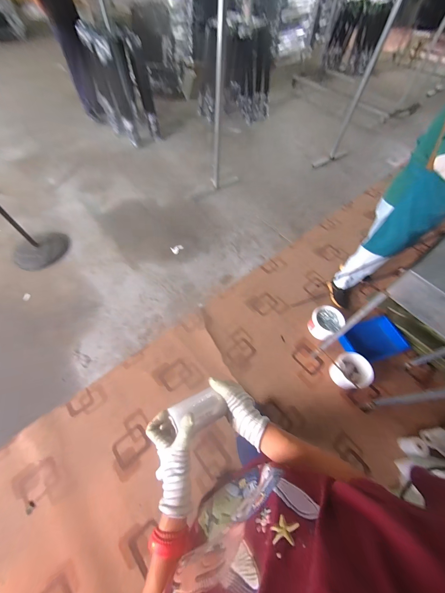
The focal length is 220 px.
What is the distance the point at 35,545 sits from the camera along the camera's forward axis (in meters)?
0.98

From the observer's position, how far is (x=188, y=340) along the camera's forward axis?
4.888 feet

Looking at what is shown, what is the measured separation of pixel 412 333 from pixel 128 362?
1.82 m

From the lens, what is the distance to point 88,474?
43.58 inches

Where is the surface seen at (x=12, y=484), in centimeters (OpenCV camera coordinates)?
(-100.1, 89.3, 106.7)

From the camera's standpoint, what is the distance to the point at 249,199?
7.271 ft

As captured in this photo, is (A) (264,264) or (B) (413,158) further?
(A) (264,264)

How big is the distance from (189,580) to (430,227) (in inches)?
57.97

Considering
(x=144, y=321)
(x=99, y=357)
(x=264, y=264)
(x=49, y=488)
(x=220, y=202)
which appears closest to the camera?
(x=49, y=488)

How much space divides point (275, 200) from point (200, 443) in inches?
87.63

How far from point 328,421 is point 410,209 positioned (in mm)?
1131

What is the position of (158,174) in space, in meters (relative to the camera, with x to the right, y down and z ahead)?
(-0.641, -1.223, 2.246)

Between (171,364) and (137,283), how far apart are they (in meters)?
0.67

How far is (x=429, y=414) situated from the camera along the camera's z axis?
3.970ft

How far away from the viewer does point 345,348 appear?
1430 mm

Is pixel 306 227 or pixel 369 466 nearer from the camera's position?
pixel 369 466

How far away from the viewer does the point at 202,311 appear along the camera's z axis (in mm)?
1550

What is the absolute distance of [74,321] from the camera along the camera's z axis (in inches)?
63.48

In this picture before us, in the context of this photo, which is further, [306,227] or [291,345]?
[306,227]

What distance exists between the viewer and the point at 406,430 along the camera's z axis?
1.23 metres

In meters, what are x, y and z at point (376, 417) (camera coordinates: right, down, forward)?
(0.829, 0.648, 1.204)

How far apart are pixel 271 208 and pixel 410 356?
1.68 meters

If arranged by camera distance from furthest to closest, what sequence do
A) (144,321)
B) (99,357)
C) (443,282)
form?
(144,321) > (99,357) > (443,282)
